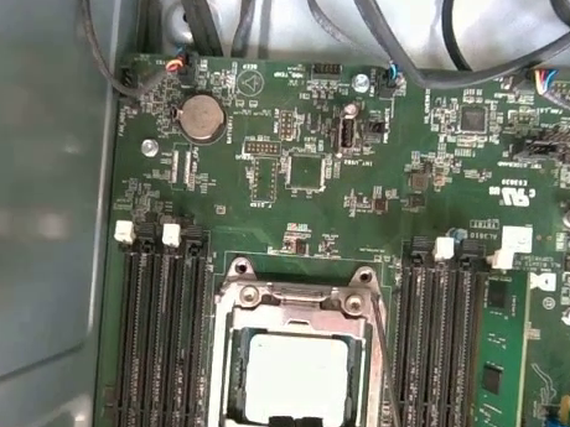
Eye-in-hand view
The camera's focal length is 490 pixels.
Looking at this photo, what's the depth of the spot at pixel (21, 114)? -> roughly 0.154 metres
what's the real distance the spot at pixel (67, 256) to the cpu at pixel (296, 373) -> roughly 0.106 metres
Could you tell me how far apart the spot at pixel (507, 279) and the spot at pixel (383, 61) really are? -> roughly 0.117 metres
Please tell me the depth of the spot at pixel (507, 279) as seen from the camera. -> roughly 0.197 metres
